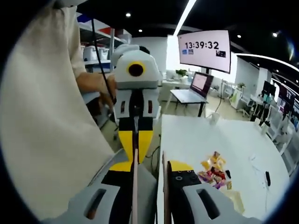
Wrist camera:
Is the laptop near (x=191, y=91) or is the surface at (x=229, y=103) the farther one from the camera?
The surface at (x=229, y=103) is deeper.
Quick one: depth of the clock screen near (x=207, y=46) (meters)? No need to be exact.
Roughly 0.56 meters from the viewpoint.
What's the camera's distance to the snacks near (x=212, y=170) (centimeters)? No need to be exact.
33 centimeters or so.
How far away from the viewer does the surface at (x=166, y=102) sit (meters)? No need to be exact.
The surface at (x=166, y=102) sits about 3.00 meters away.
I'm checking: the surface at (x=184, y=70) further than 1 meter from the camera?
Yes.
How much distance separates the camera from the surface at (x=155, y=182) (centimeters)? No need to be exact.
Estimated at 32 centimeters.
